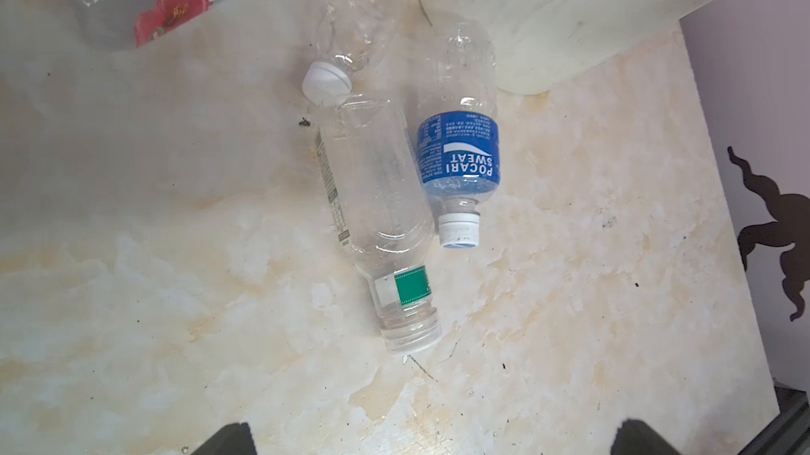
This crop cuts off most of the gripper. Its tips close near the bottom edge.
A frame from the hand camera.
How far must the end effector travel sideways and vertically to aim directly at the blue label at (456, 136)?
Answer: The move is 2.0 cm to the right and 2.1 cm up.
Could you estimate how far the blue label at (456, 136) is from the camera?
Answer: It's roughly 27.5 cm from the lens.
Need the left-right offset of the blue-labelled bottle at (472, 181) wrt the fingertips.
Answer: I'd say 3.2 cm to the right.
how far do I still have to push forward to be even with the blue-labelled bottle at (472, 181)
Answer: 19.9 cm in the pointing direction.
